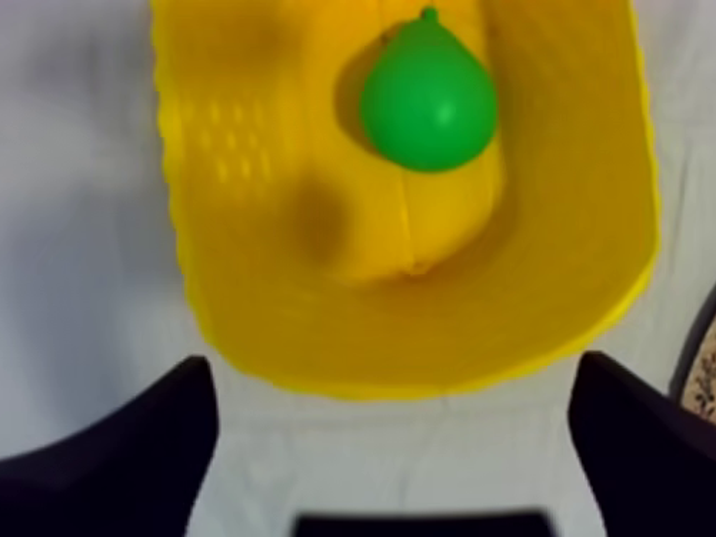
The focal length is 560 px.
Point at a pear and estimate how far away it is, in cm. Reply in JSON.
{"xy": [428, 104], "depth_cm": 23.0}
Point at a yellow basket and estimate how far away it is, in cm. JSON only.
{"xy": [265, 216], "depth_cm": 27.9}
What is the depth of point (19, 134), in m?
0.29
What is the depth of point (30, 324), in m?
0.31
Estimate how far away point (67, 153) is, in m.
0.29
